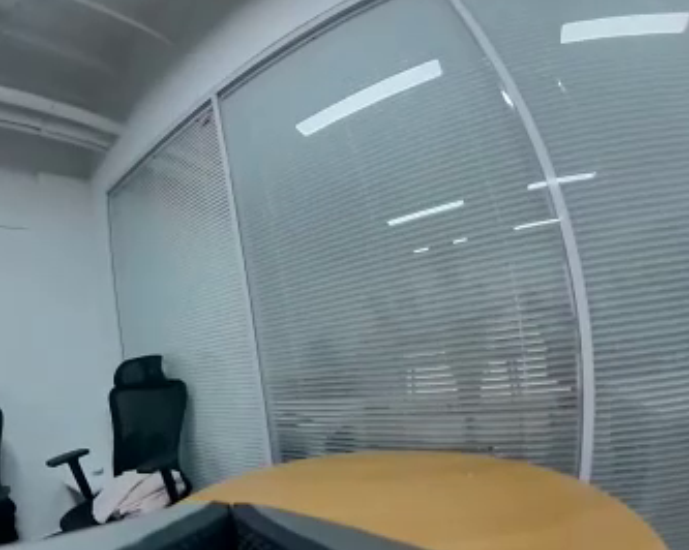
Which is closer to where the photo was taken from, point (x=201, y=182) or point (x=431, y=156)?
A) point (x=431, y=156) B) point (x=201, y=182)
A
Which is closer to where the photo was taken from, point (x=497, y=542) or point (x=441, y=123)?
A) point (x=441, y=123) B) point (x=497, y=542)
B
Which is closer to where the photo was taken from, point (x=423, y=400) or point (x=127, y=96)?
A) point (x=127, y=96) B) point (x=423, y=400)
B
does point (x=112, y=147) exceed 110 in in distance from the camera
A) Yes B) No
B
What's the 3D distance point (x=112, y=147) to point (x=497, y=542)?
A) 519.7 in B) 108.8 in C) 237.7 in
B
